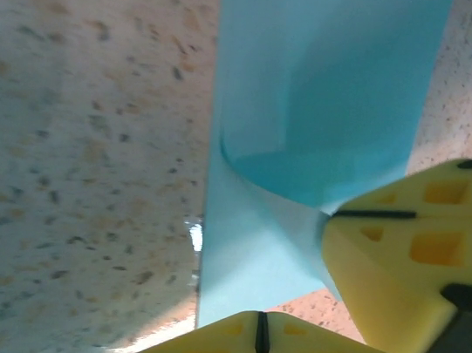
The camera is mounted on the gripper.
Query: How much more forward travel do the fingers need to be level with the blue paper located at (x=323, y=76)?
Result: 44 mm
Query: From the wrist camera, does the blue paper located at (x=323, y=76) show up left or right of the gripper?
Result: right
